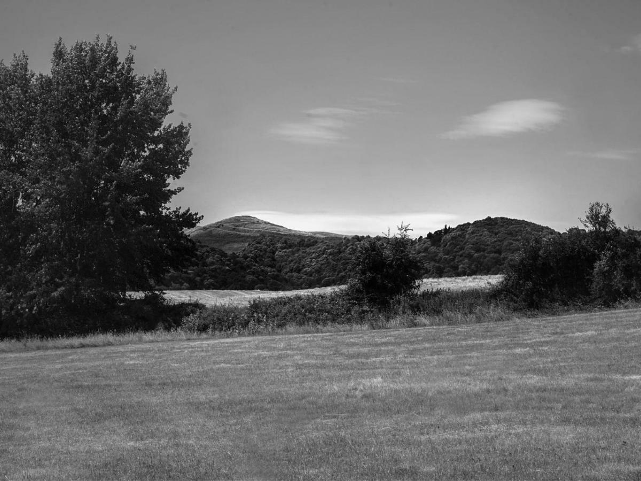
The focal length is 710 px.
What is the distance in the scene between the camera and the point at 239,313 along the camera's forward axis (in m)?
34.3

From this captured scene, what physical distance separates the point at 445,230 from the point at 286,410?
48889mm

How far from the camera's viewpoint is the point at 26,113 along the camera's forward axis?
4191 centimetres

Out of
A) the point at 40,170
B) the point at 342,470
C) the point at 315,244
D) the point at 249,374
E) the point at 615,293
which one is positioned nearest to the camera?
the point at 342,470

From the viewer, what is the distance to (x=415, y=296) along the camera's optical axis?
1326 inches

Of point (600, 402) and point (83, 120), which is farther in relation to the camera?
point (83, 120)

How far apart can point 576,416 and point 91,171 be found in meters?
34.3

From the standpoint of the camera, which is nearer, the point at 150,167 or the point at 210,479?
the point at 210,479

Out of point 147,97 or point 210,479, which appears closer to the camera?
point 210,479

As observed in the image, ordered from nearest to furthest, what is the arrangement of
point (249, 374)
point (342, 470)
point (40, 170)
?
1. point (342, 470)
2. point (249, 374)
3. point (40, 170)

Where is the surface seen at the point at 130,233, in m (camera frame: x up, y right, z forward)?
(0.37, -10.50, 39.22)

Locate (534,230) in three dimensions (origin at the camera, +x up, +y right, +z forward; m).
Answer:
(0.53, 10.79, 35.75)

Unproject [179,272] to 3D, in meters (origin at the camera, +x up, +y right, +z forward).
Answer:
(-2.37, -10.37, 52.03)

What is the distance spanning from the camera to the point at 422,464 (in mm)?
7539

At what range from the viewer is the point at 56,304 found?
126 ft

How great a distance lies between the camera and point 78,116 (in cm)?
4206

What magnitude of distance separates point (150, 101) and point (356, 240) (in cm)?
1494

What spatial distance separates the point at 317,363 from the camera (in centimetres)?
1742

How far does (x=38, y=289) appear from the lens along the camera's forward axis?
38281 mm

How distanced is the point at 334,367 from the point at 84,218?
28639 millimetres

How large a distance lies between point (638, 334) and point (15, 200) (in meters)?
34.9

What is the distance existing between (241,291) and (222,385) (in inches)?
1431

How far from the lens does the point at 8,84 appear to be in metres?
43.2
